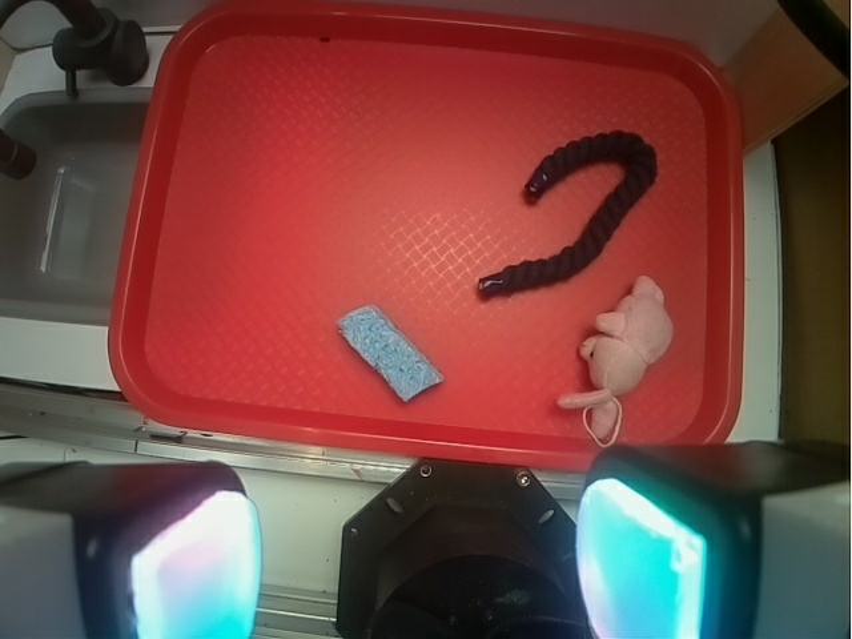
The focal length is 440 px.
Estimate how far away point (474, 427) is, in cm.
28.6
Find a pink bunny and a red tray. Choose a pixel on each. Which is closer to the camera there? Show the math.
Pink bunny: pixel (622, 348), depth ~ 26.0 cm
Red tray: pixel (240, 132), depth ~ 31.0 cm
Comparison: 26.0 < 31.0
Closer to the camera: pink bunny
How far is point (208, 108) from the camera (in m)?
0.313
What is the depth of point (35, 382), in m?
0.309
